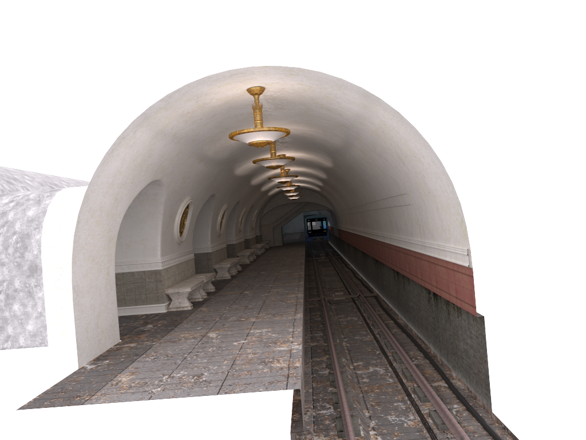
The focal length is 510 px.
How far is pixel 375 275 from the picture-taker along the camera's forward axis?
728 inches

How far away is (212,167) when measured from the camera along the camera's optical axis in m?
13.3

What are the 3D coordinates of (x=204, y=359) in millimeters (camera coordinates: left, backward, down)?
(1242, -7083, 1945)

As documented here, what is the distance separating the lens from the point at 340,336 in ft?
41.2

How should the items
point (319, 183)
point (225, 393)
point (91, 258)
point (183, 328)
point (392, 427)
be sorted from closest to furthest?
point (225, 393) → point (392, 427) → point (91, 258) → point (183, 328) → point (319, 183)

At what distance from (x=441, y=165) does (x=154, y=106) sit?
4141mm

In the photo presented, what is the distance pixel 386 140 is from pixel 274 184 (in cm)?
1877

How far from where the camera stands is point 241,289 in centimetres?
1447

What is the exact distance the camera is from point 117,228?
8756 millimetres

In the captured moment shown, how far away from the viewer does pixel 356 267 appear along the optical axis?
25753 millimetres

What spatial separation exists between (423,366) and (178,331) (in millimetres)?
4502

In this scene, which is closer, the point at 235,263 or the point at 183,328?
the point at 183,328

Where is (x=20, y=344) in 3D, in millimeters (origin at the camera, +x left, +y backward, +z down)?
(4738, -8836, 2167)

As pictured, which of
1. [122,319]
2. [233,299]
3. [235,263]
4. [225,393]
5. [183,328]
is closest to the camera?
[225,393]

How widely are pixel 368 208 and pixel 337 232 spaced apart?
2019 cm

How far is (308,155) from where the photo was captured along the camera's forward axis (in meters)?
16.5

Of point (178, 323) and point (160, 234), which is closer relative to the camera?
point (178, 323)

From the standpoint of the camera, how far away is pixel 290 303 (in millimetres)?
11255

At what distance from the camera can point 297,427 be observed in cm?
567

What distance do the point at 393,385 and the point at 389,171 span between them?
13.9ft

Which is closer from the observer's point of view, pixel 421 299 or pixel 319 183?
pixel 421 299

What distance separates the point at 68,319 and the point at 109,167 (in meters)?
3.05

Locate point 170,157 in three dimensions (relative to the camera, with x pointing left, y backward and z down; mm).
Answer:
(2351, -9766, -1206)
